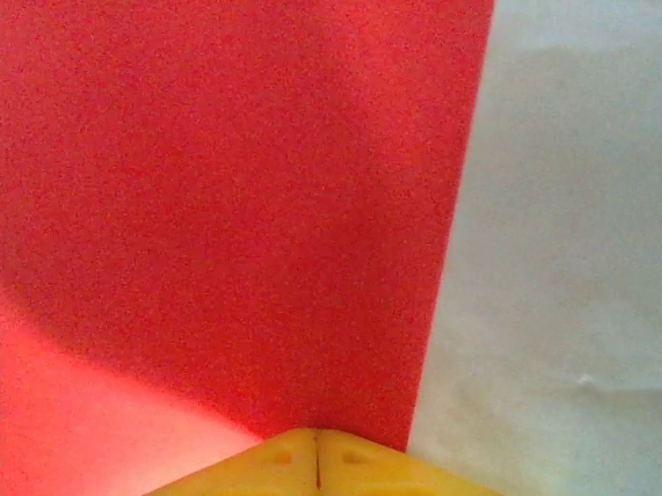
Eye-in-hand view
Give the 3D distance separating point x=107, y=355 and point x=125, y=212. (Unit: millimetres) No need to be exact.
35 millimetres
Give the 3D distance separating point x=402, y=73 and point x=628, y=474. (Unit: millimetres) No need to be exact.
56 millimetres
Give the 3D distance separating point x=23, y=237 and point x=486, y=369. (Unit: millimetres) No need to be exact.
107 millimetres
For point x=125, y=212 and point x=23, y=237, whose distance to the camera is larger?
Point x=23, y=237
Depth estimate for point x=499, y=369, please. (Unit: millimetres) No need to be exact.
70 millimetres
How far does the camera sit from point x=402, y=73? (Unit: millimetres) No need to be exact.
66 millimetres
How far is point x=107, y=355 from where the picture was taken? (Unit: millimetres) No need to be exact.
115 millimetres
